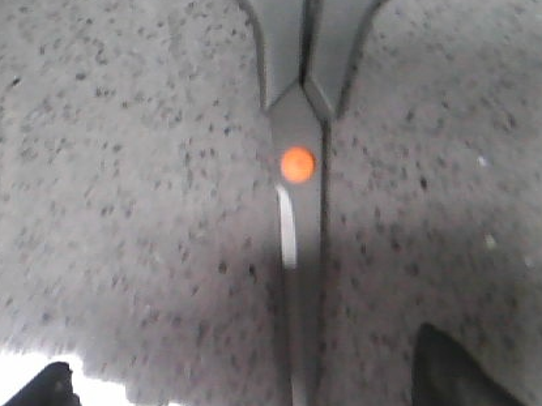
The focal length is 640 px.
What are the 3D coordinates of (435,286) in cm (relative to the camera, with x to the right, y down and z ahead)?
(5.0, 2.6, 19.9)

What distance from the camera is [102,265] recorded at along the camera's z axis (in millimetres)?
192

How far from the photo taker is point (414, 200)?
0.658 ft

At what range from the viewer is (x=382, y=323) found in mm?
197

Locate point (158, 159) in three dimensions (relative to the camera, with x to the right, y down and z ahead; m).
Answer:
(-0.034, -0.013, 0.195)

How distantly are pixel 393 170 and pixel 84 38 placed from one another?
4.05 inches

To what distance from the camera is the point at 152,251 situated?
0.193 m

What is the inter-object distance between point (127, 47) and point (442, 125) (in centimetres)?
10.0

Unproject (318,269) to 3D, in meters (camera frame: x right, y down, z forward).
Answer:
(0.014, 0.020, 0.193)

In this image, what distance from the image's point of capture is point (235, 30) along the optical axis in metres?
0.201

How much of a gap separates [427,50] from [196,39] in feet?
0.235

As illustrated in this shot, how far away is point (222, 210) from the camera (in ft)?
0.642

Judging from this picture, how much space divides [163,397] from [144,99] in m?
0.090

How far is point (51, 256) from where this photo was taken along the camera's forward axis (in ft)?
0.625

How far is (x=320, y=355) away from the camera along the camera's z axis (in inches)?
7.67

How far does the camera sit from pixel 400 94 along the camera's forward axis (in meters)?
0.203

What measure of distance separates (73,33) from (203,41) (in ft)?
0.129

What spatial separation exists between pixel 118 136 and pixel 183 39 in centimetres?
3.6
